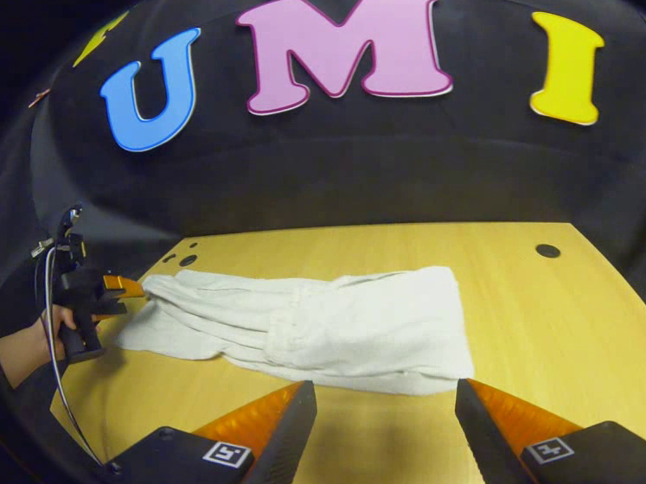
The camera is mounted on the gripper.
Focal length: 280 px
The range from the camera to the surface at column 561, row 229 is 18.1 inches.
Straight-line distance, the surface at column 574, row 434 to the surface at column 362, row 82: 21.3 inches.
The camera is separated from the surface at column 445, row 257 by 18.4 inches.
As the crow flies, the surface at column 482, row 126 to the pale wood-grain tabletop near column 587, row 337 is 17.5 inches.
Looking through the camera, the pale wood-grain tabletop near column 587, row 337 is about 8.8 inches away.
